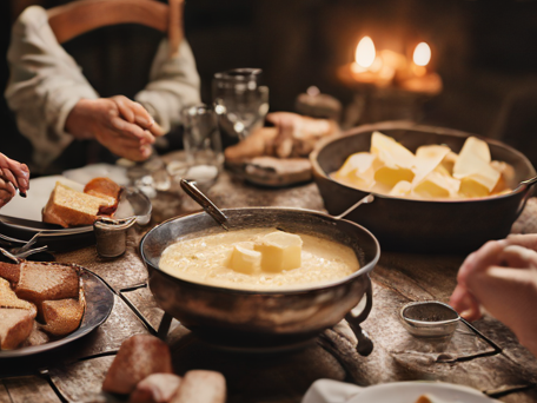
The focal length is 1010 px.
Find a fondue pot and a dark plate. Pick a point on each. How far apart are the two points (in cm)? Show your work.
Fondue pot: pixel (263, 306), depth ~ 101.5 cm
Dark plate: pixel (60, 233), depth ~ 133.3 cm
Difference across the image ~ 27.5 cm
Depth difference = 133.3 - 101.5 = 31.8 cm
Straight-line distance = sqrt(difference across the image**2 + depth difference**2) = sqrt(27.5**2 + 31.8**2) = 42.0 cm
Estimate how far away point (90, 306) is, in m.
1.162
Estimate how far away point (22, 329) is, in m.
1.084
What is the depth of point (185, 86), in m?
1.898
